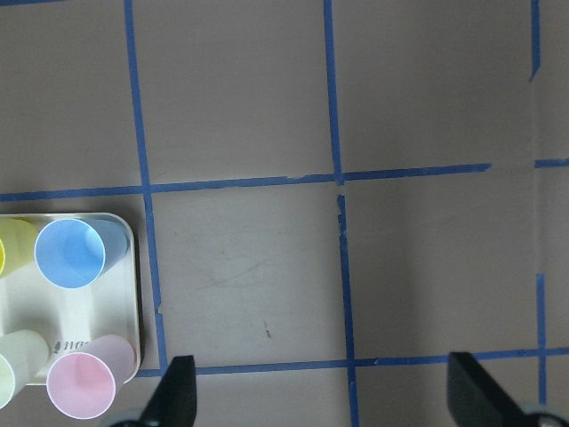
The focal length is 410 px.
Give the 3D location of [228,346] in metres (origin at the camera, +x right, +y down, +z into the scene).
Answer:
(-0.076, 0.168, 0.529)

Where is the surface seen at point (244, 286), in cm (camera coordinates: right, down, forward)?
(-5.4, 9.0, 52.1)

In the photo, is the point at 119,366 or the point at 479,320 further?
the point at 479,320

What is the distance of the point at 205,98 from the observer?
0.502m

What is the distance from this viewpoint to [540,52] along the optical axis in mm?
487

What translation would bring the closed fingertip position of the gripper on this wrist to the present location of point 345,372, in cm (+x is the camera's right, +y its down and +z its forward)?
(6.2, 14.4, 36.8)

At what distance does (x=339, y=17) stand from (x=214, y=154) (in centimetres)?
22.1

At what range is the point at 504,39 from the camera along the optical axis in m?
0.487

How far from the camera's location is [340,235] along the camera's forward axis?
51.2cm

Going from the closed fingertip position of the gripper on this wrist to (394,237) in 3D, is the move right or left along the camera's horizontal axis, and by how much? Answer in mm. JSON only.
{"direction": "right", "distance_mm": 120}

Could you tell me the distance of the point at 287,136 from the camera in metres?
0.504

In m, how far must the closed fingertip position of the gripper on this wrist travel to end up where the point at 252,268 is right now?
0.363

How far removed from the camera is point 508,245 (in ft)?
1.667

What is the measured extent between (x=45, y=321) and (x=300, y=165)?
38.3 cm

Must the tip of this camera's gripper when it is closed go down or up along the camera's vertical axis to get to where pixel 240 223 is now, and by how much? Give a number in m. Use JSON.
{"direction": "up", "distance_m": 0.047}

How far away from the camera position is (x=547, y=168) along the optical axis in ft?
1.636

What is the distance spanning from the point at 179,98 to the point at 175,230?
16.3 centimetres

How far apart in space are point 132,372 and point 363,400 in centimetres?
29.5

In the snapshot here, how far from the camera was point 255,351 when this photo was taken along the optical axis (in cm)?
52.8

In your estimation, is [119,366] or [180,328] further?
[180,328]

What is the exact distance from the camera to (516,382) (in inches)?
20.62

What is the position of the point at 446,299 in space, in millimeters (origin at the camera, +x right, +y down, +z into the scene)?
(200, 105, 516)

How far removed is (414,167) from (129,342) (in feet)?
1.379

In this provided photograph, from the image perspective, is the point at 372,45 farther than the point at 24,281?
No

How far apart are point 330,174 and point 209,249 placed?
6.98 inches
